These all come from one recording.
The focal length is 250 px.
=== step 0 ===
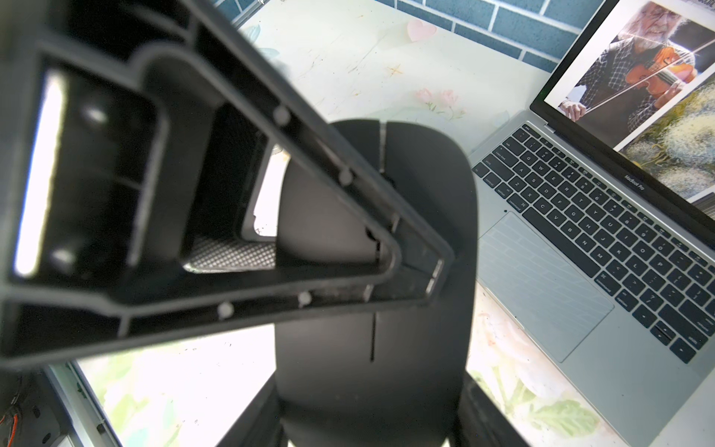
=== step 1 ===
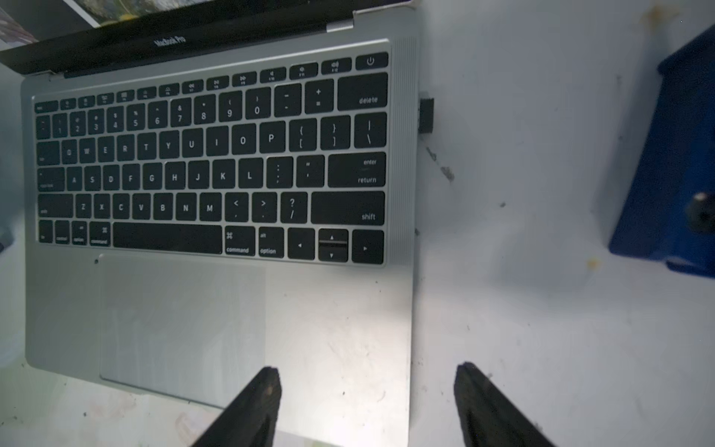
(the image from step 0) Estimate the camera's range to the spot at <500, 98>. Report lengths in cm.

Approx. 38.1 cm.

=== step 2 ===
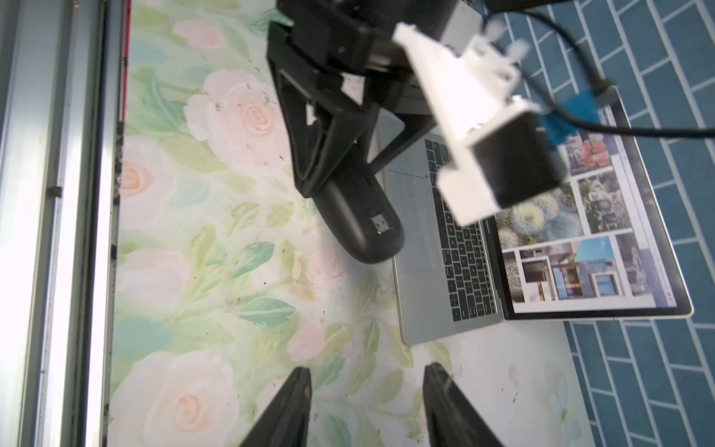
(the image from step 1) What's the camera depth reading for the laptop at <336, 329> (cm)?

Approx. 14.4 cm.

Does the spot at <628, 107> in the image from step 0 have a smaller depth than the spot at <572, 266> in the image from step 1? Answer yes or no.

No.

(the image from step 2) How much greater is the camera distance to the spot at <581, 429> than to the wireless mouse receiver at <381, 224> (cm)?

Approx. 29.4 cm.

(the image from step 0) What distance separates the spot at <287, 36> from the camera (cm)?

Approx. 48.6 cm.

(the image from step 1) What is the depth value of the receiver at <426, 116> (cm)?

Approx. 12.8 cm.

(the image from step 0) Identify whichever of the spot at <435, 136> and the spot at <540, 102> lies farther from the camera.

The spot at <540, 102>.

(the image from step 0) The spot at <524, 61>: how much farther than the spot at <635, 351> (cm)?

Approx. 15.8 cm.

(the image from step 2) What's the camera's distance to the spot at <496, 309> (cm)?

Approx. 42.4 cm.

